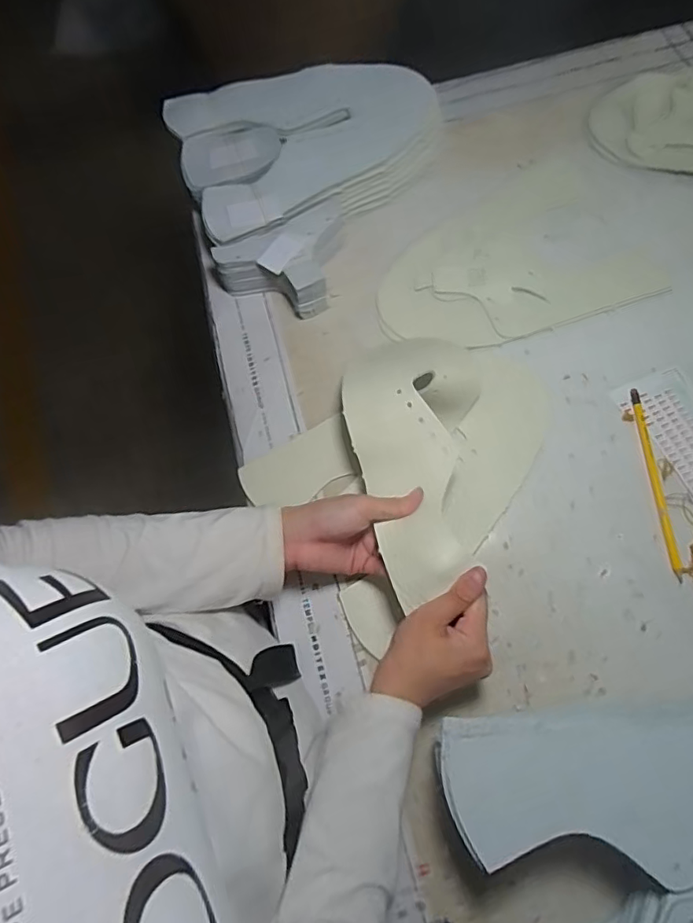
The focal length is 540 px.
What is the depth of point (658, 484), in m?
0.496
